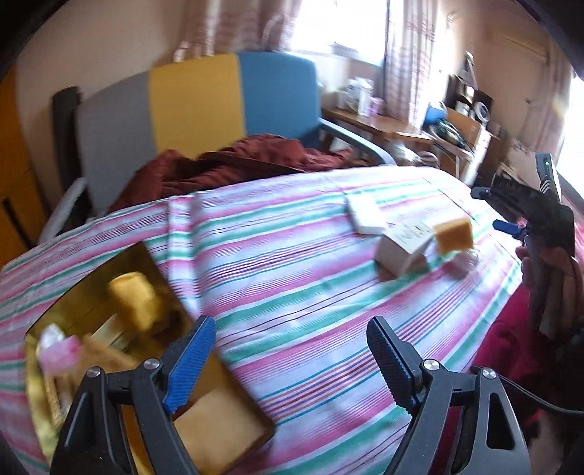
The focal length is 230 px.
Operator: distance from camera to the surface at (284,105)? Use a full sentence.
Robot: The camera sees the surface at (284,105) at a depth of 0.832 m.
Operator: Estimate depth: the surface at (304,176). Use a full sentence.
Robot: The surface at (304,176) sits 0.500 m from the camera.
Operator: For the log: distance between the surface at (258,87) and the surface at (327,87)? Use a full sentence.
Robot: Measured in 3D, the distance from the surface at (258,87) to the surface at (327,87) is 0.615 m.
Operator: Give me the depth of the surface at (327,87). Use a full sentence.
Robot: In this image, the depth of the surface at (327,87) is roughly 1.106 m.
Operator: Q: distance between the surface at (304,176) and the surface at (429,201)? Use a full sentence.
Robot: The distance from the surface at (304,176) to the surface at (429,201) is 0.325 m.
Operator: Determine whether the surface at (204,85) is positioned farther from the camera than the surface at (139,312). (Y/N)
Robot: Y
